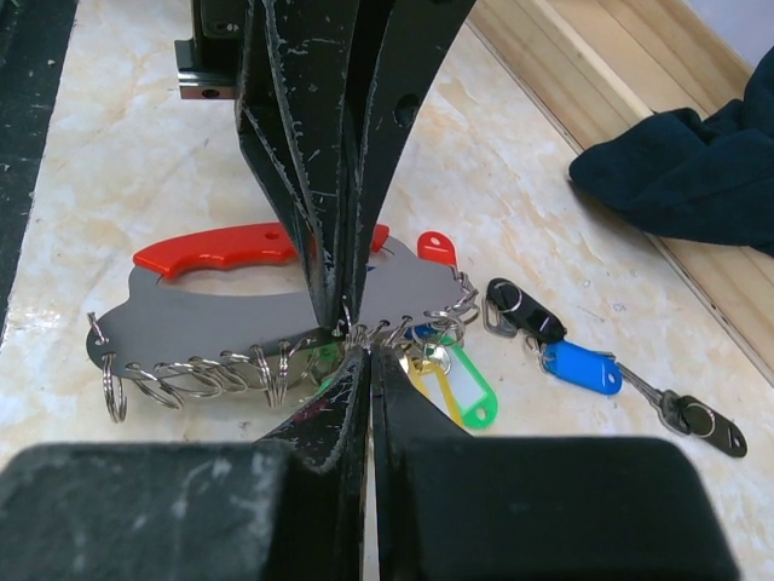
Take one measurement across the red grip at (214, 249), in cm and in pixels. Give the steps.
Physical span ~ 1.7 cm
Edges: (211, 230), (217, 268)
Apparent span = sqrt((217 - 211)**2 + (268 - 230)**2) = 38 px
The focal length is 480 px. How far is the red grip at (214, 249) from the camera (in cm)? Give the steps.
Depth = focal length * physical span / apparent span = 480 * 1.7 / 38 = 21.5 cm
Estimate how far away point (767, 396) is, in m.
0.298
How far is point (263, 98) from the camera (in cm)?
15.3
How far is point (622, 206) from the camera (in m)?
0.297
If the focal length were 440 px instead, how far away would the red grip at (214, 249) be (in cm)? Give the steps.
Depth = focal length * physical span / apparent span = 440 * 1.7 / 38 = 19.7 cm
